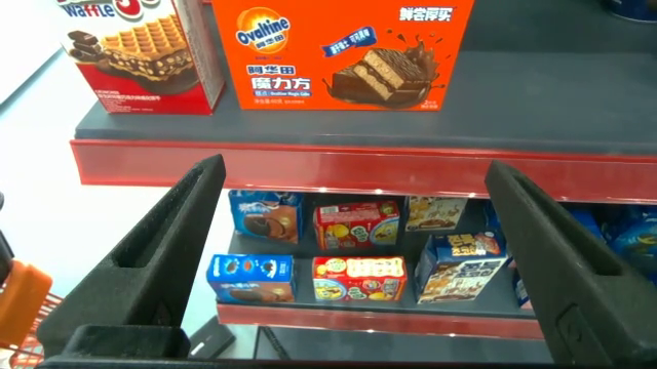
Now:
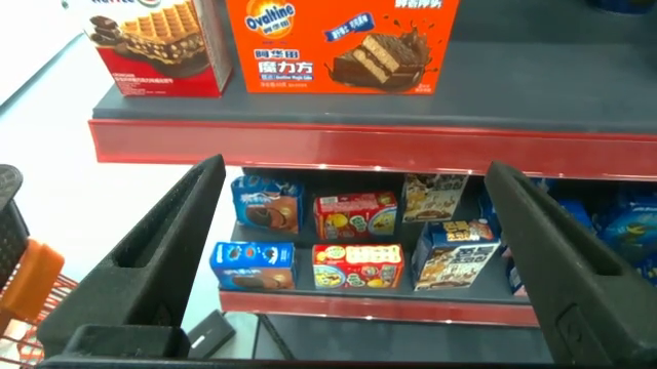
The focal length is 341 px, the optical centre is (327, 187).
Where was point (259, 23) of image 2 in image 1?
[251, 37]
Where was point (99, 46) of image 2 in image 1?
[79, 62]
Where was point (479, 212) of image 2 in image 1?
[485, 223]
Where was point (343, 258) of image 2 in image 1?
[344, 272]
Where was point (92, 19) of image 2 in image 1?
[70, 35]
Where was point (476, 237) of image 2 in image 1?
[483, 251]
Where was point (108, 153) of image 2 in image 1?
[92, 175]
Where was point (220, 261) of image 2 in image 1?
[217, 275]
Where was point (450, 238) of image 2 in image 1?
[455, 252]
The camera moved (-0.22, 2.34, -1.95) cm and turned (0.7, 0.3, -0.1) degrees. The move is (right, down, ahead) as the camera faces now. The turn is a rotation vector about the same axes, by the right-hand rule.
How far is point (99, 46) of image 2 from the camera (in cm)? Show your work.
Same point in image 1: (79, 62)
Lens distortion: small
Without the rotation = (79, 62) rotated by (-0.7, -0.3, 0.1) degrees = (78, 66)
Shift in x = 78 - 99 = -21 px
Pixels from centre = 78 - 327 = -249 px
Depth = (focal length · move right - pixels from centre · move ahead) / shift = (341 · (-0.22) - (-249) · (-1.95)) / (-21) = (-75.02 - 485.55) / (-21) = -560.57 / (-21) = 26.7 cm
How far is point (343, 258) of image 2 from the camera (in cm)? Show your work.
Same point in image 1: (344, 272)
Lens distortion: small
Without the rotation = (344, 272) rotated by (-0.7, -0.3, 0.1) degrees = (342, 276)
Shift in y = 276 - 258 = 18 px
Pixels from centre = 276 - 187 = 89 px
Depth = (focal length · move down - pixels from centre · move ahead) / shift = (341 · 2.34 - 89 · (-1.95)) / 18 = (797.94 - (-173.55)) / 18 = 971.49 / 18 = 54.0 cm
